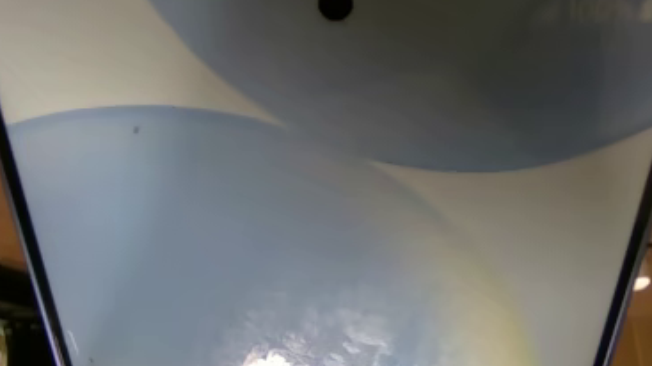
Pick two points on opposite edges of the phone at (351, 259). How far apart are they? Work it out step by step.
Actual size ≈ 7.3 cm
Edges: (28, 258), (639, 261)
Size in the image = sqrt((639 - 28)^2 + (261 - 258)^2) = 611 px
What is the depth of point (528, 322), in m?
0.07
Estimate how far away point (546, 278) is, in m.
0.07
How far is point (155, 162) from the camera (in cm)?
6.2
